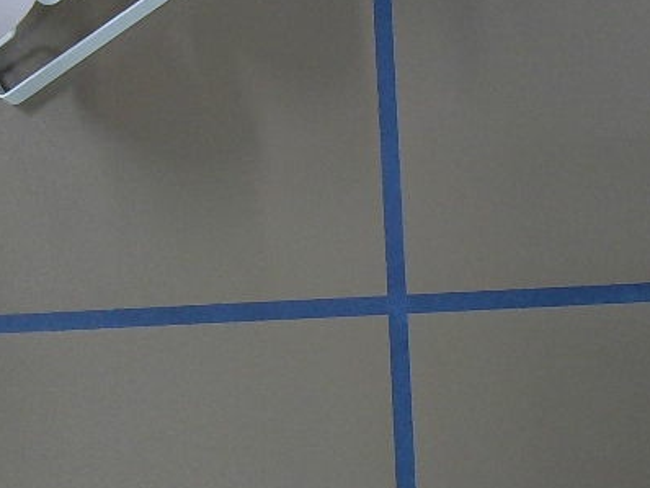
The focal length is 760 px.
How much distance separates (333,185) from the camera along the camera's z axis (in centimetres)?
40.5

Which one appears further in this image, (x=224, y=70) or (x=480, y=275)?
(x=224, y=70)

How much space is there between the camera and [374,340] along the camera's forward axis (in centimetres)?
39.4

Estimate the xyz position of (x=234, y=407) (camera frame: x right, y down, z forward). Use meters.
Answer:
(-0.047, 0.085, 0.400)

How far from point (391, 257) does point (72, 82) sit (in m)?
0.200

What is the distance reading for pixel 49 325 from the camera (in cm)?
41.8

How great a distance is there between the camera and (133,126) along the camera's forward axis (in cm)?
42.3

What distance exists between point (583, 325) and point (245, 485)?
0.193m

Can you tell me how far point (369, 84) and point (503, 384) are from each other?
0.173 metres

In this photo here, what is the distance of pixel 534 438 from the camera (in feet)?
1.241

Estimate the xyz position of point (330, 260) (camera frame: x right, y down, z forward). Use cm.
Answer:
(0.3, 0.9, 40.1)

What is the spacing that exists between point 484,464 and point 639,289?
0.393ft

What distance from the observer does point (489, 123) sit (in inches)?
15.64

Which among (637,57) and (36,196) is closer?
(637,57)

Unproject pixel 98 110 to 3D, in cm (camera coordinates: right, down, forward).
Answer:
(-12.2, -7.3, 42.6)

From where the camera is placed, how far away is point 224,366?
40.3cm

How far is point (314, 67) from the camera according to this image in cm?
41.3

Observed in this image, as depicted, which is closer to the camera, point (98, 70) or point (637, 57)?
point (637, 57)

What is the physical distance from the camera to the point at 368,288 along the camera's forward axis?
39.7 cm

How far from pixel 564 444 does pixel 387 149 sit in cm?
17.8

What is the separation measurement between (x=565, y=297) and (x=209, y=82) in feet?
0.728
